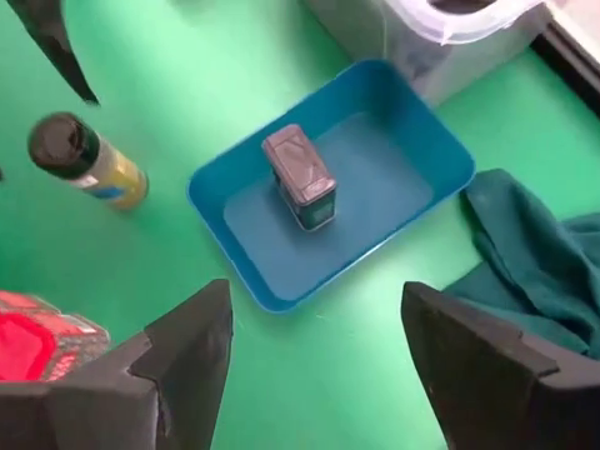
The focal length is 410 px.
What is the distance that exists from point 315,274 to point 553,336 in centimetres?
17.8

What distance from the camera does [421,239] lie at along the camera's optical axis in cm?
34.8

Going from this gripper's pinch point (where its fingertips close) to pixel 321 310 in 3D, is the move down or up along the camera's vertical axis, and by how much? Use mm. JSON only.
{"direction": "down", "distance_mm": 52}

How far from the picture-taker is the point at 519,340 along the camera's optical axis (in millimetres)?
71

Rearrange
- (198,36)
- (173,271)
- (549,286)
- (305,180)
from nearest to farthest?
(305,180), (549,286), (173,271), (198,36)

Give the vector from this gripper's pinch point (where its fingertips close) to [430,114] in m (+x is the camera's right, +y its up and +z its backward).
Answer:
(0.091, 0.101, -0.196)

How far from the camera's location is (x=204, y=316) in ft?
0.264

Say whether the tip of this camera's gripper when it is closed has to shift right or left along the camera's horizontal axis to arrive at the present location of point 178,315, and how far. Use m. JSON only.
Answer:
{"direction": "left", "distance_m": 0.030}

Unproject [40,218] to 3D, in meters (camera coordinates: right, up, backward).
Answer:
(-0.248, 0.007, -0.372)

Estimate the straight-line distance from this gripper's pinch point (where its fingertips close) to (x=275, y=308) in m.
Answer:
0.187

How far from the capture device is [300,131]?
0.285 meters

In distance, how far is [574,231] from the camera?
0.323 meters

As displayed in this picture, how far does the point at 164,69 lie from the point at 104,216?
6.35 inches

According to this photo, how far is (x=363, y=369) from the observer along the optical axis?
1.066 feet

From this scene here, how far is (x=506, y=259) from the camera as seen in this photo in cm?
32.2

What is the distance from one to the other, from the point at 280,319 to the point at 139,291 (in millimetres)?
128

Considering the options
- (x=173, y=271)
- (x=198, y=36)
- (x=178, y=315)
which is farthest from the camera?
(x=198, y=36)

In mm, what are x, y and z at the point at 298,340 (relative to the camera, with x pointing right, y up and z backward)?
(-2, -95, -333)

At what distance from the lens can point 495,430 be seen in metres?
0.068

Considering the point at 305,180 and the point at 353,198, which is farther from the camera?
the point at 353,198

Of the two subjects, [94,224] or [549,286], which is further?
[94,224]

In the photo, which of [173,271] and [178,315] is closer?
[178,315]

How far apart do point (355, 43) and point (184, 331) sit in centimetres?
33.9

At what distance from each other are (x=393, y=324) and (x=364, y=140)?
16.3 centimetres

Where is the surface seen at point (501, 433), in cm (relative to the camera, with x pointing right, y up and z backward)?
(3.3, -3.4, -6.7)

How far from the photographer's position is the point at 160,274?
0.353m

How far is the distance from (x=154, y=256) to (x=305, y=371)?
16.5 cm
